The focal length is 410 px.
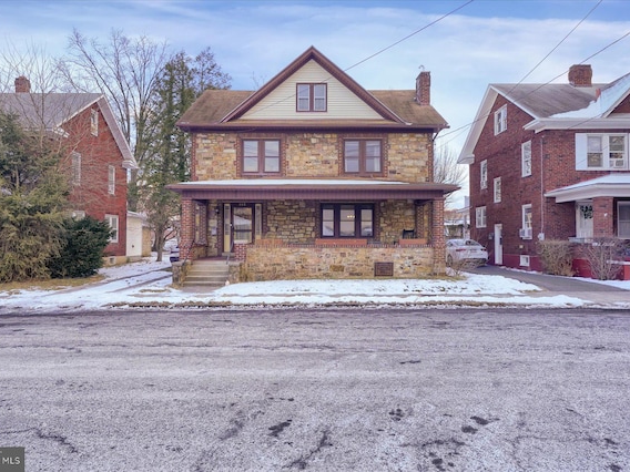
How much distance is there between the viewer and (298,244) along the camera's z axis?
1574 cm

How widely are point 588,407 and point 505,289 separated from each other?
972cm

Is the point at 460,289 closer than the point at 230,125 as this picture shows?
Yes

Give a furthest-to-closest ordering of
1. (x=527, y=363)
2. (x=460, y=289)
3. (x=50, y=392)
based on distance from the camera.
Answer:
(x=460, y=289), (x=527, y=363), (x=50, y=392)

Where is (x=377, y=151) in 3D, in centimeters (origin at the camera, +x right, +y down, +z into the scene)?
(279, -380, 1842)

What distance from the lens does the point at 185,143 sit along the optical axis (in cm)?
2753

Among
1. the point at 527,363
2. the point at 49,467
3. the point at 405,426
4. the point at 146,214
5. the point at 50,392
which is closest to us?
the point at 49,467

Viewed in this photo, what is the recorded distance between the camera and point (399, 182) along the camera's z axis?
1777 cm

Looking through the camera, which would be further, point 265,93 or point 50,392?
point 265,93

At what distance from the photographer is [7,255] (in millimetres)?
13841

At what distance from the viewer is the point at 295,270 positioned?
15516mm

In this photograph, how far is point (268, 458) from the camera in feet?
10.5

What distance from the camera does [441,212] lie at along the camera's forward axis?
16615mm

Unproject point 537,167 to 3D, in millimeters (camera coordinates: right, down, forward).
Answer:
(10643, -3272, 19955)

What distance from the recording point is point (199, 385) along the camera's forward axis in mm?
4824

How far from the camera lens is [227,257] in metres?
16.3

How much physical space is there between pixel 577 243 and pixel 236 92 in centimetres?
1729

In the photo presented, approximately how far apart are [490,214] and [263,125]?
15205 millimetres

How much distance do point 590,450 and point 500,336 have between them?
4.15 metres

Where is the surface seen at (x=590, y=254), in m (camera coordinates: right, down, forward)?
(10.47, 0.69, 15.89)

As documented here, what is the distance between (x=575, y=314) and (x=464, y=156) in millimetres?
20121

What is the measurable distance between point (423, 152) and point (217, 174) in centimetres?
920

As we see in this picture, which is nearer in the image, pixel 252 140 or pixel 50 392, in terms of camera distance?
pixel 50 392
